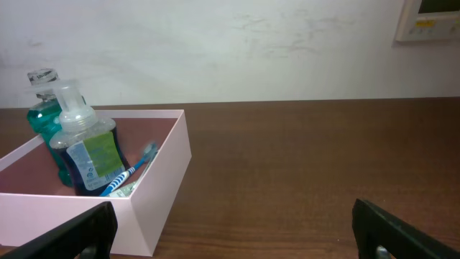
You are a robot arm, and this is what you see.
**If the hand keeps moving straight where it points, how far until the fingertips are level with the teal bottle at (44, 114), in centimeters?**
21

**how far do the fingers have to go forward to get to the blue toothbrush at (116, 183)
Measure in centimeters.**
21

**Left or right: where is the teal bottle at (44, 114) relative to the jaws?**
left

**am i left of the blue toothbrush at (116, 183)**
nope

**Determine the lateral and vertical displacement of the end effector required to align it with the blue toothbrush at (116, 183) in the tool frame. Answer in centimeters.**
17 to the left, then 15 down

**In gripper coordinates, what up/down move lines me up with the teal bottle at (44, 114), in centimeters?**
4 down

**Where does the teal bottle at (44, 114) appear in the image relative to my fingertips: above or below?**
above

